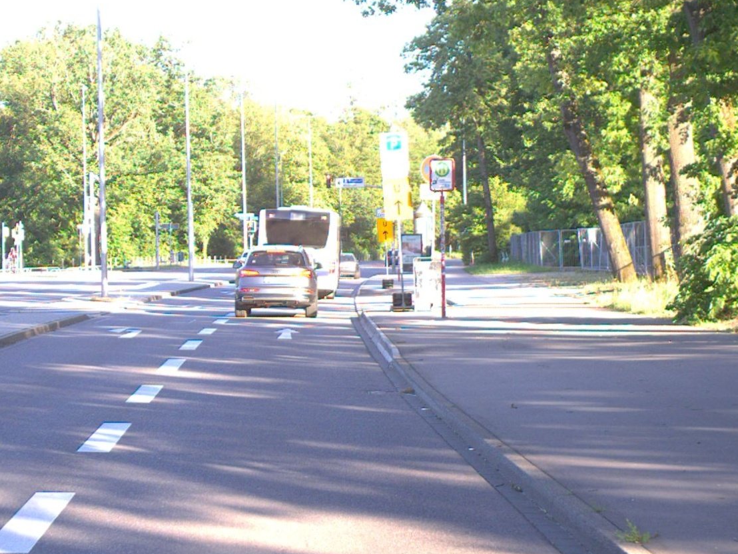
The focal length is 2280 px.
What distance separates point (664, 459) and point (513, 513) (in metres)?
2.15

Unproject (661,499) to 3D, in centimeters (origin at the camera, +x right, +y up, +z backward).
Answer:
(165, -124, -1294)

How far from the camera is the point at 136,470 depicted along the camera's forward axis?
1560cm

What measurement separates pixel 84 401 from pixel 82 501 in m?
8.59

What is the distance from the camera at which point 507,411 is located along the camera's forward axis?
19940mm

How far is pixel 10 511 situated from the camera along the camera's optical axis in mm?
13296

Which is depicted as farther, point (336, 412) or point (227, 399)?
point (227, 399)

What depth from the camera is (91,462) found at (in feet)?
53.0

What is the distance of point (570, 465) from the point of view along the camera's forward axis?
15030 mm

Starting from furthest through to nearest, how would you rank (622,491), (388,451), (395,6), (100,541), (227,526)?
(395,6) → (388,451) → (622,491) → (227,526) → (100,541)

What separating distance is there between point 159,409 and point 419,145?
28.8 metres

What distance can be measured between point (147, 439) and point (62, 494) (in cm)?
405

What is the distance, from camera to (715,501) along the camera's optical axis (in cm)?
1270

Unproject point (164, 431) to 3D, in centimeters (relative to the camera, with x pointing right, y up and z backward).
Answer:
(-169, -127, -1881)

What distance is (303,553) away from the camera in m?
11.6

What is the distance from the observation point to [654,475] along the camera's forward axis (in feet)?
46.6

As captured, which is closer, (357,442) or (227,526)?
(227,526)

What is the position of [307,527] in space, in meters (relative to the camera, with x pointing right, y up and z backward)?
(-0.34, -1.37, -12.63)

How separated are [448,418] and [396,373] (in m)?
7.04

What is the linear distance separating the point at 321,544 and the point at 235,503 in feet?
6.31

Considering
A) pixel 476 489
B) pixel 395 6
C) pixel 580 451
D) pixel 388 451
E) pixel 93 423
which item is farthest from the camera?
pixel 395 6

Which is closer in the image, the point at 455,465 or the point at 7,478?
the point at 7,478

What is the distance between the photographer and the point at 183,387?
24.7 meters
